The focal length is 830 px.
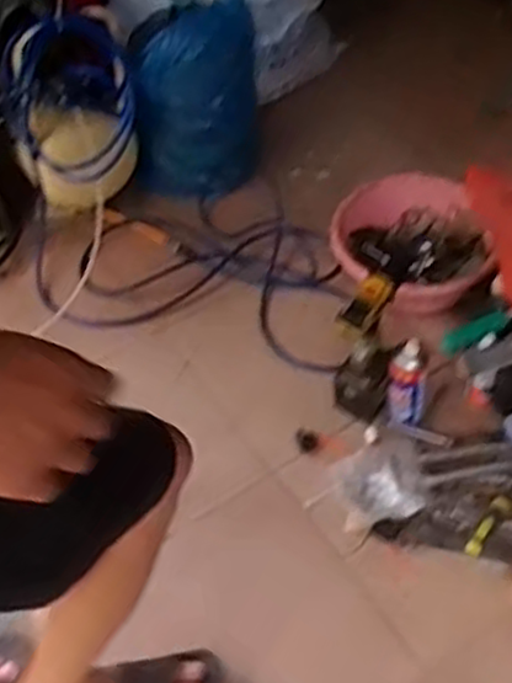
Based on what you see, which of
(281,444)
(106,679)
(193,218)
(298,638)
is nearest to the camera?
(106,679)

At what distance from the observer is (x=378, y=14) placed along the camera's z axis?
2.190 meters

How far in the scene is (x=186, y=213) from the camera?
187.4cm

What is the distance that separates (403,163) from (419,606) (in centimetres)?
103.2

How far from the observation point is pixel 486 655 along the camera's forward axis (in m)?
1.185

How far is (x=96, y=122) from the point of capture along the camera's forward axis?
166.0cm

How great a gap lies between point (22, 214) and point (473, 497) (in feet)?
3.506

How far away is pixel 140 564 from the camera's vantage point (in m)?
0.914

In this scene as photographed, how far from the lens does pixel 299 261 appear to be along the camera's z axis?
65.70 inches

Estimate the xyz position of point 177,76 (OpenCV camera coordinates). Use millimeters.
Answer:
(-153, -516, 1590)

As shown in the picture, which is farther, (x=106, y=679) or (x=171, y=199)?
(x=171, y=199)

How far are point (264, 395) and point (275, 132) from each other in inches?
26.87

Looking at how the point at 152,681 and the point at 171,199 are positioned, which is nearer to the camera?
the point at 152,681

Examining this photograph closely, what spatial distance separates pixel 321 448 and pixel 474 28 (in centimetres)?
127.5

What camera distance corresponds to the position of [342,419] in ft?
4.795

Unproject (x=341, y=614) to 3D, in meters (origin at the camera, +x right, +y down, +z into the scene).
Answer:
(0.127, 0.397, 1.266)

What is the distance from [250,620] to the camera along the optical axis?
127.8 centimetres

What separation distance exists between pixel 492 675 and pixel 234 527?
432 millimetres

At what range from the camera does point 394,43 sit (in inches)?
81.50

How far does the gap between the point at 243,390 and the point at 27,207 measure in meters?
0.638

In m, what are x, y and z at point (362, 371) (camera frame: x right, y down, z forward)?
(0.177, 0.047, 1.387)

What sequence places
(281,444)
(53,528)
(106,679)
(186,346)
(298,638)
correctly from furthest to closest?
(186,346), (281,444), (298,638), (106,679), (53,528)

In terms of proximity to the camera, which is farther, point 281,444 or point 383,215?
point 383,215
